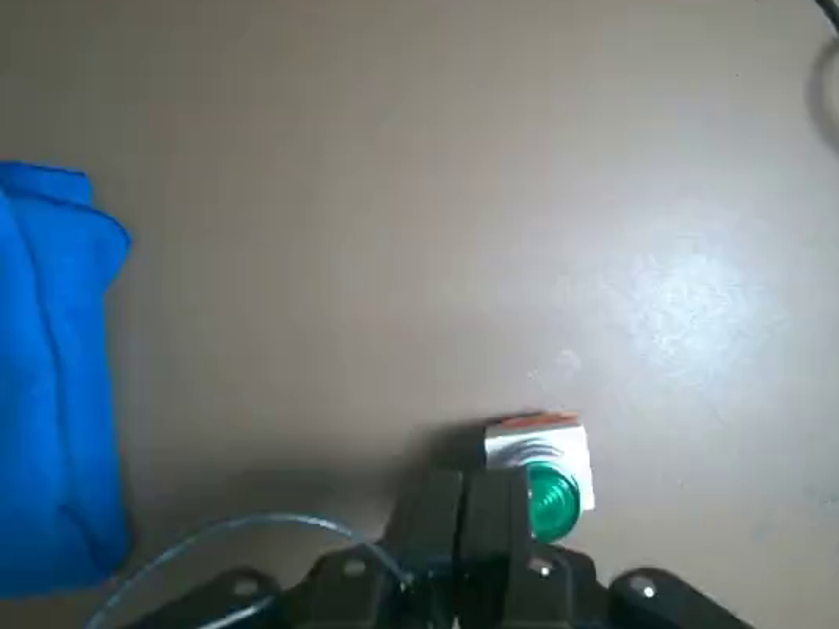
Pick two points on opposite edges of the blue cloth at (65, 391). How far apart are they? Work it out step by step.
Real size ≈ 17.3 cm
Edge pixels: (65, 171), (65, 589)
Size in pixels = 589 − 171 = 418 px
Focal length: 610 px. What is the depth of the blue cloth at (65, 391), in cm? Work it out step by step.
Distance = focal length × real size ÷ size in pixels = 610 × 17.3 ÷ 418 = 25.2 cm
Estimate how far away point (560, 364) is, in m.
0.264
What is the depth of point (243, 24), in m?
0.261
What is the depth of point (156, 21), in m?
0.261
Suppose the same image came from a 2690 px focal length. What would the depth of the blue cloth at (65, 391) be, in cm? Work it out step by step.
Distance = focal length × real size ÷ size in pixels = 2690 × 17.3 ÷ 418 = 111.3 cm
